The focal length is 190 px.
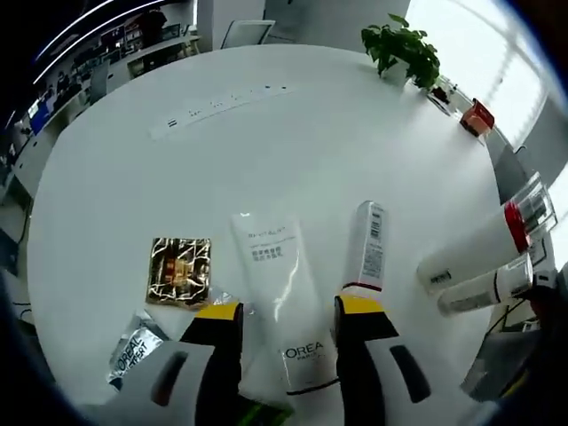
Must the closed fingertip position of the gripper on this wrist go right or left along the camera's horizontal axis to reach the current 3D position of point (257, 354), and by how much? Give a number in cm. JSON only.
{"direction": "left", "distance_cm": 2.1}

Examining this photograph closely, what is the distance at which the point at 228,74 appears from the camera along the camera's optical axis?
14.30 inches

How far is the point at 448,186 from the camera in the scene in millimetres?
254

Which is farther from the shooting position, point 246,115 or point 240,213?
point 246,115

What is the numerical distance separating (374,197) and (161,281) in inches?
9.61

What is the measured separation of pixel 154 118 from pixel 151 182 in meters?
0.172

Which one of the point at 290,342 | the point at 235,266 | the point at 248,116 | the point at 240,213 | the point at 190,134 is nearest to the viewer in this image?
the point at 290,342

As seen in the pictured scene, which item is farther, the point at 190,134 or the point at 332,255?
the point at 190,134

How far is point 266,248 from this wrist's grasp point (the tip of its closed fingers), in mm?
45

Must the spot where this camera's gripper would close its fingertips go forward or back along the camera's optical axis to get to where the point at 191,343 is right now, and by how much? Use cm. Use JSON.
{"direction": "back", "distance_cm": 6.8}

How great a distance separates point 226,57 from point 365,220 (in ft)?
2.318

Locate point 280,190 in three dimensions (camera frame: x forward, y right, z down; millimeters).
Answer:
(196, -9, -23)

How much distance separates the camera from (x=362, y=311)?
75 mm

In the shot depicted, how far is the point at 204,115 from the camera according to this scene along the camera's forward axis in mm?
254

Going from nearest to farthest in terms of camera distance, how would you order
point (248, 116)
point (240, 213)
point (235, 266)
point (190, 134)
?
point (235, 266), point (240, 213), point (190, 134), point (248, 116)

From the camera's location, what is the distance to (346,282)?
0.140 m

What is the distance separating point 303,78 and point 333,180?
34.2 cm

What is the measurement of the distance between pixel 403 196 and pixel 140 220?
32.0 centimetres

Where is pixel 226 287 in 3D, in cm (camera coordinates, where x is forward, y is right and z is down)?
(14.1, -5.1, 6.2)

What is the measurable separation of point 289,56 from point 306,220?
678mm

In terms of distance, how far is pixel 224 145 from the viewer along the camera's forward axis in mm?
221

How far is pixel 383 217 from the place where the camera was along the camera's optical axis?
15.9 cm

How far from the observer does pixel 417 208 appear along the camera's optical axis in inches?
8.34

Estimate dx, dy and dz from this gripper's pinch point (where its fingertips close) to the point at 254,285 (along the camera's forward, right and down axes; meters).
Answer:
(0.020, -0.025, 0.009)

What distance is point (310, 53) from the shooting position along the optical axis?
594mm

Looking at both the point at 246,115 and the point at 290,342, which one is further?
the point at 246,115

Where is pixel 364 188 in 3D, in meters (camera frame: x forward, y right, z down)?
(0.213, 0.092, -0.029)
